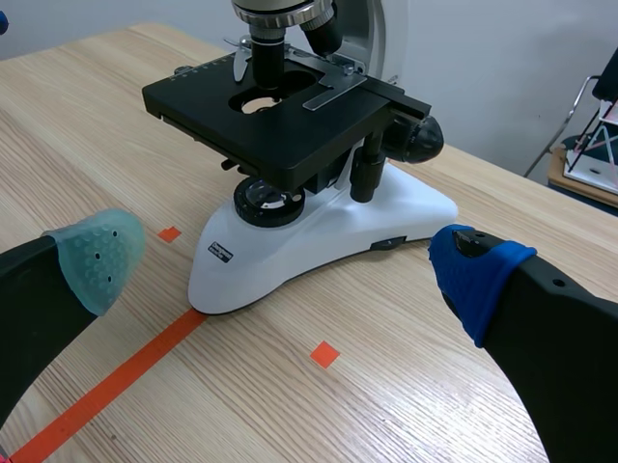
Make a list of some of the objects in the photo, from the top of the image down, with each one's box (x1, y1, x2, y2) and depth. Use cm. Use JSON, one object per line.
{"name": "white microscope", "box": [143, 0, 458, 314], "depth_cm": 25.9}
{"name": "orange tape square", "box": [158, 227, 182, 243], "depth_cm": 41.4}
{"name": "orange tape strip", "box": [10, 309, 207, 463], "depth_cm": 28.2}
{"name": "orange tape square", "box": [311, 341, 340, 368], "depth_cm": 33.4}

